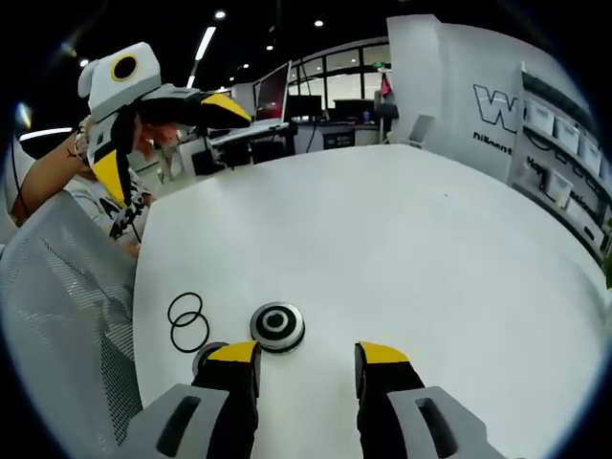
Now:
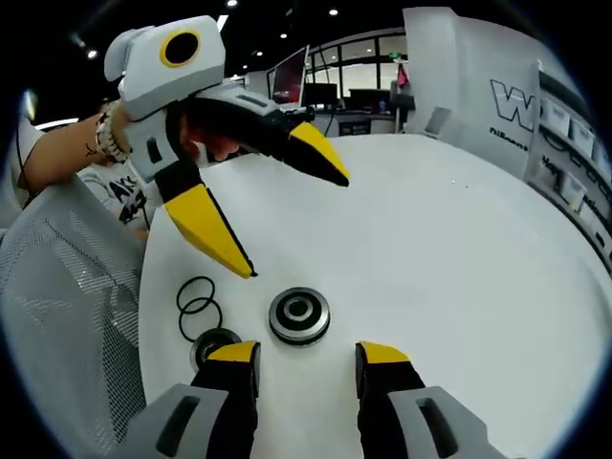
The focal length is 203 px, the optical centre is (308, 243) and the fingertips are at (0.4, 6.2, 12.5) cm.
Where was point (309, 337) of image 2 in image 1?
[286, 345]
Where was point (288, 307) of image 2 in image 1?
[266, 319]
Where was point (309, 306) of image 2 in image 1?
[284, 318]
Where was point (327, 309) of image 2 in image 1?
[301, 321]
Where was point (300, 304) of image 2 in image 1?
[277, 317]
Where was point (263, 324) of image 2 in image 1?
[246, 335]
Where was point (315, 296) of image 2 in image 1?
[290, 310]
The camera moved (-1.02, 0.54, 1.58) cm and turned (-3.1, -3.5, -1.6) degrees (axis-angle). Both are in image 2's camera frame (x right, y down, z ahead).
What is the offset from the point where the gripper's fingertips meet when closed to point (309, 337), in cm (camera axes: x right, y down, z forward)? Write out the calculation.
In image 1: (286, 345)
Lens distortion: too large to triangulate
Depth ≈ 11.9 cm
Right of the camera ≈ 0.0 cm
Down from the camera ≈ 5.9 cm
From the fingertips = (right, down, depth) - fingertips = (0.0, 5.9, 11.9) - (0.4, 6.2, 12.5) = (-0.4, -0.3, -0.6) cm
Would the fingertips close on that exact spot? yes
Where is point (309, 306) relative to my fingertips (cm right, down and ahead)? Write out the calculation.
In image 1: (284, 318)
Lens distortion: too large to triangulate
Depth ≈ 13.2 cm
Right of the camera = (x - centre x) · depth / focal length = (309 - 308) · 13.2 / 203 = 0.1 cm
Down from the camera = (y - centre y) · depth / focal length = (306 - 243) · 13.2 / 203 = 4.1 cm
From the fingertips = (right, down, depth) - fingertips = (0.1, 4.1, 13.2) - (0.4, 6.2, 12.5) = (-0.3, -2.1, 0.7) cm
Would the fingertips close on that exact spot? no
